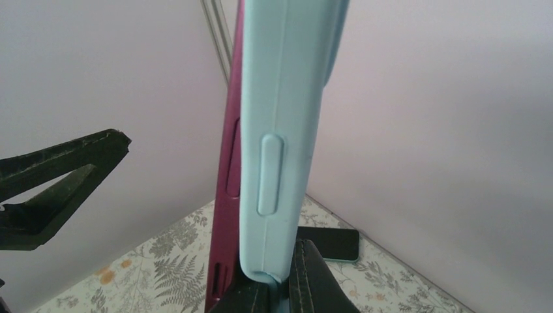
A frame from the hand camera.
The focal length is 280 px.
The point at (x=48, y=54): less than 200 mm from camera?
no
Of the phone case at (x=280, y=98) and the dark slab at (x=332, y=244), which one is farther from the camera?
dark slab
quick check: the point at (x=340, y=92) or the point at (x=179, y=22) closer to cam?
point at (x=340, y=92)
